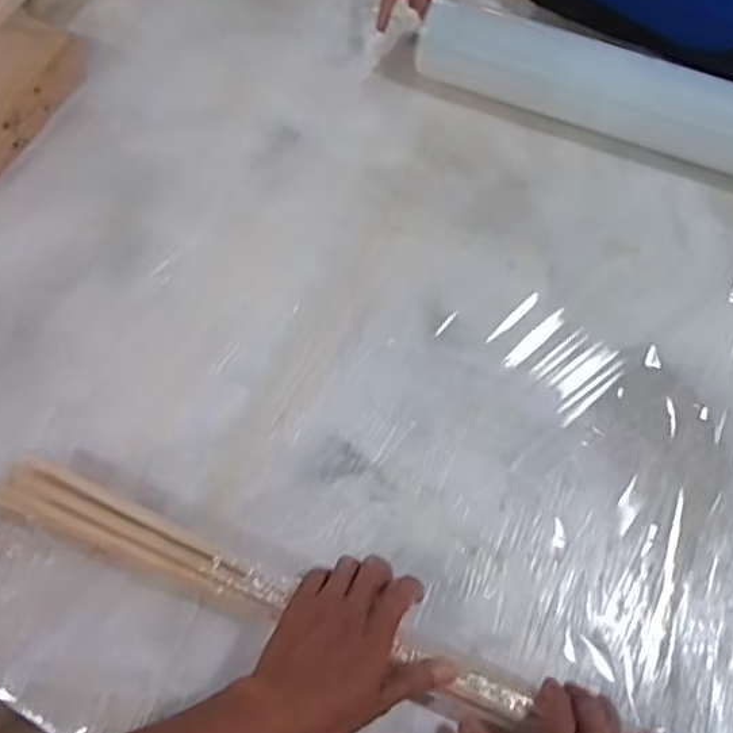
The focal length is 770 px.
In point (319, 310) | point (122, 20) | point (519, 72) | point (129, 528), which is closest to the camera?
point (129, 528)

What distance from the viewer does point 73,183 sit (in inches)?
33.59

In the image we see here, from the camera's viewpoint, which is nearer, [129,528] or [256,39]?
[129,528]

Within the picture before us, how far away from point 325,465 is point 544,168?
0.438 metres

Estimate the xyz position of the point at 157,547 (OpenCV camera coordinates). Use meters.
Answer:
(-0.186, 0.161, 0.699)

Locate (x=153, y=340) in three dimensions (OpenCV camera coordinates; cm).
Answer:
(-21.3, -2.7, 77.8)

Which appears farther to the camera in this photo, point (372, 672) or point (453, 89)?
point (453, 89)

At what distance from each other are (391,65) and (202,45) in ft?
0.799

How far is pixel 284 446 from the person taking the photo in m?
0.734

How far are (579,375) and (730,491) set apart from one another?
177 mm

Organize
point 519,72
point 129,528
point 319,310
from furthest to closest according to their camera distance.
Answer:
point 519,72 > point 319,310 > point 129,528

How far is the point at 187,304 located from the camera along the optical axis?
0.793 meters

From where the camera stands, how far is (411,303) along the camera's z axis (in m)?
0.789

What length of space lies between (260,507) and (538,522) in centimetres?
25.6

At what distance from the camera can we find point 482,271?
2.652 feet

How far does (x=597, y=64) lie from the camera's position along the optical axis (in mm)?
855

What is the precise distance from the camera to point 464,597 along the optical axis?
0.678m

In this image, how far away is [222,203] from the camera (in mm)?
858

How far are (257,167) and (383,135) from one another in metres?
0.152

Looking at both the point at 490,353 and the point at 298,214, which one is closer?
the point at 490,353

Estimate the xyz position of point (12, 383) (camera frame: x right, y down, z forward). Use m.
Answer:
(-0.339, 0.016, 0.750)

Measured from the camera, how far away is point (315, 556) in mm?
690

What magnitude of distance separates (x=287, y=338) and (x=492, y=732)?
0.398m
